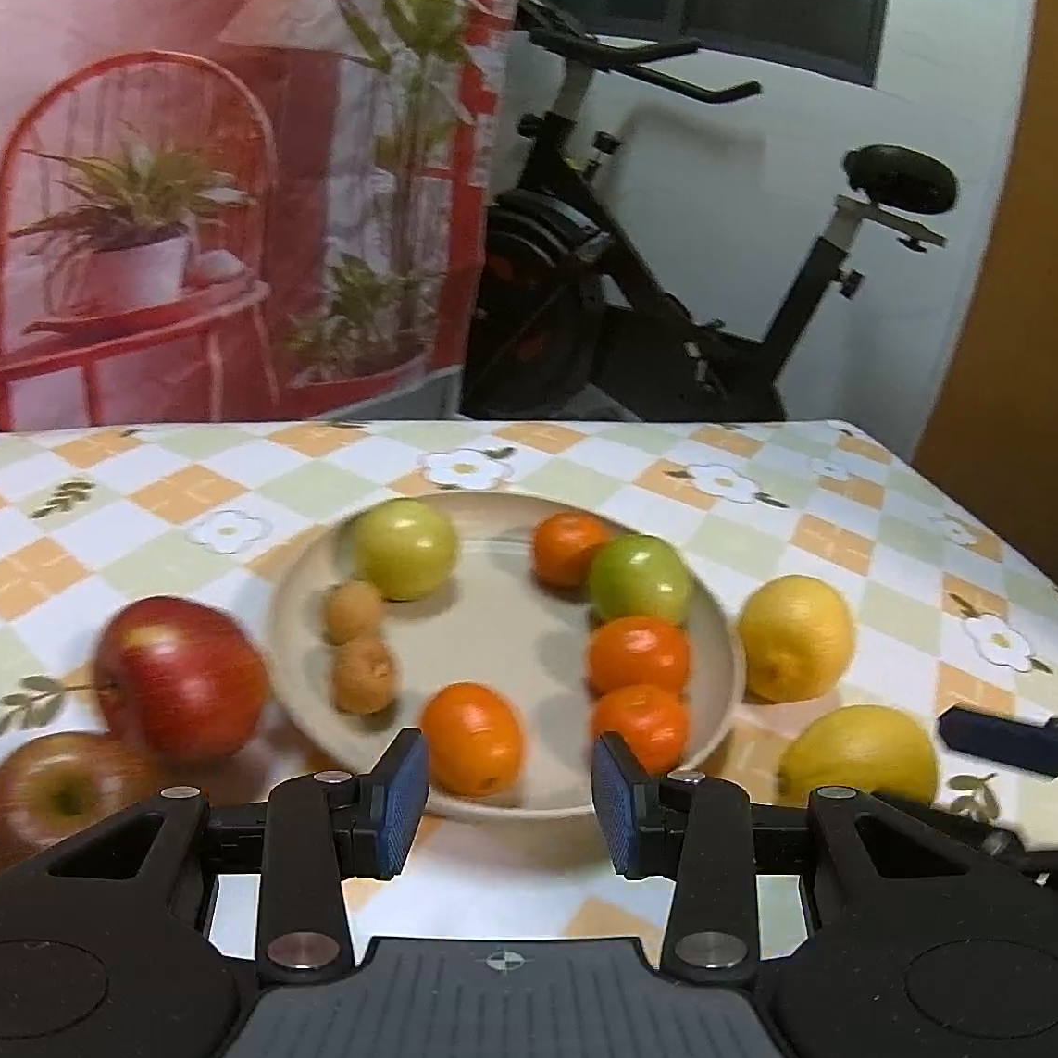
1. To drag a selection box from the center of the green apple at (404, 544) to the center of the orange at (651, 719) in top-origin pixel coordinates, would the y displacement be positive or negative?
positive
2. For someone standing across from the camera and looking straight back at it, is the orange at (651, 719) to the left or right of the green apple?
left
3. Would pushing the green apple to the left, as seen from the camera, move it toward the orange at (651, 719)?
no
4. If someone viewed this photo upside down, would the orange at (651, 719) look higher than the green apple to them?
yes
